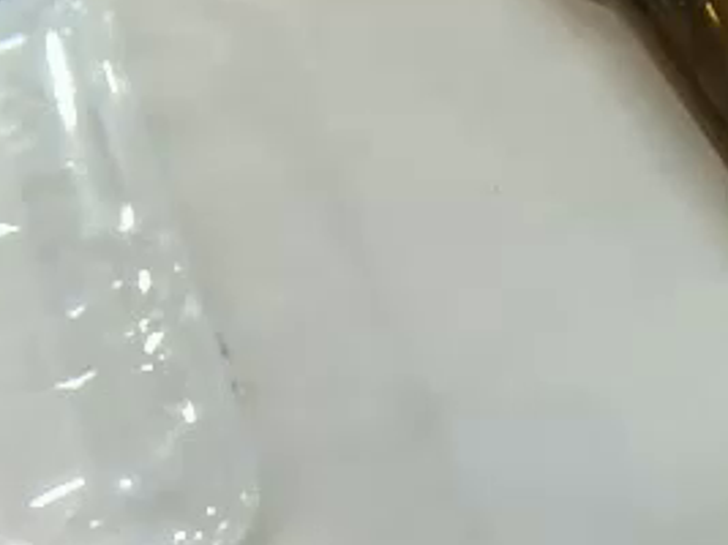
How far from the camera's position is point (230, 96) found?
29.0 centimetres

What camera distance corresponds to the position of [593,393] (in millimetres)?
231

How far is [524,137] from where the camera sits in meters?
0.256

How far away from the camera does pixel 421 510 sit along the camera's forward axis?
0.236m

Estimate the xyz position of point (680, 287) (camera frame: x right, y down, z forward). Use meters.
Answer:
(0.077, 0.002, 0.232)

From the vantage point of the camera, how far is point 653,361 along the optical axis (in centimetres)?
22.9

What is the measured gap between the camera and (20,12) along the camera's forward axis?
0.918ft

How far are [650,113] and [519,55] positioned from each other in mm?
40

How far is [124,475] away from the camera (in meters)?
0.243

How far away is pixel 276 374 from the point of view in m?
0.258

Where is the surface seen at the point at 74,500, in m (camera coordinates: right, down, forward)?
(-0.076, 0.055, 0.242)

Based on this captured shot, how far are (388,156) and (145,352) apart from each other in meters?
0.082

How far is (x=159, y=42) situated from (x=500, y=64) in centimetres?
11.0

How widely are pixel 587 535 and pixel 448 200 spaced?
94 mm
